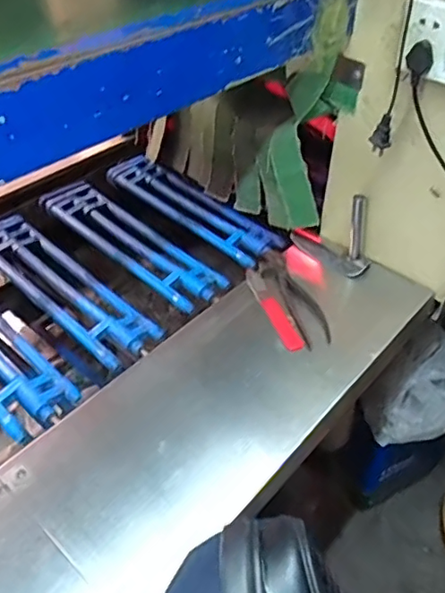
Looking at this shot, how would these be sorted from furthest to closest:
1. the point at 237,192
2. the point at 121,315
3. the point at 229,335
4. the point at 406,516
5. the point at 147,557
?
the point at 406,516
the point at 237,192
the point at 121,315
the point at 229,335
the point at 147,557

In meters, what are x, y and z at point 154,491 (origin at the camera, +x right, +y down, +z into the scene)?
(-0.071, 0.207, 0.624)

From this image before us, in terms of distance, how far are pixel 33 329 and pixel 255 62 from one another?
28.67 inches

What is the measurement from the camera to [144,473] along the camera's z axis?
636 millimetres

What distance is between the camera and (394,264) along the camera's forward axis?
871 millimetres

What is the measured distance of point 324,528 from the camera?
1348mm

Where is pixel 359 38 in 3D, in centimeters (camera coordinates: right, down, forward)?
(18.0, -34.0, 68.9)

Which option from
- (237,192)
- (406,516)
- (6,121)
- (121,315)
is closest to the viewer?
(6,121)

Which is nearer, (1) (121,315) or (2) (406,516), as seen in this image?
(1) (121,315)

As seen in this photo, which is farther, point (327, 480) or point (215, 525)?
point (327, 480)

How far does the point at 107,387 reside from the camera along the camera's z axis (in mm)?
688

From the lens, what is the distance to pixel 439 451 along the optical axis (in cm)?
137.6

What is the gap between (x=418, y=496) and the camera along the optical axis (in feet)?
4.53

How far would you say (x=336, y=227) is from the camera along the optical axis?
0.90 m

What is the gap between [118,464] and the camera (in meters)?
0.64

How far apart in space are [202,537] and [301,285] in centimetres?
39.0

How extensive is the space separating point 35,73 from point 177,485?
1.439 ft

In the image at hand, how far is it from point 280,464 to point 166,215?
0.56 meters

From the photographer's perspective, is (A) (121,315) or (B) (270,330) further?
(A) (121,315)

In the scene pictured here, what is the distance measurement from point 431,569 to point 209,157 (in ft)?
3.52

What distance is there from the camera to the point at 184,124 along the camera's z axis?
1.01 meters

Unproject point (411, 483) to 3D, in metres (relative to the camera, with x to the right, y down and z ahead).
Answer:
(0.471, 0.461, 1.382)

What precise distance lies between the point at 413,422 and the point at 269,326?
0.40 meters
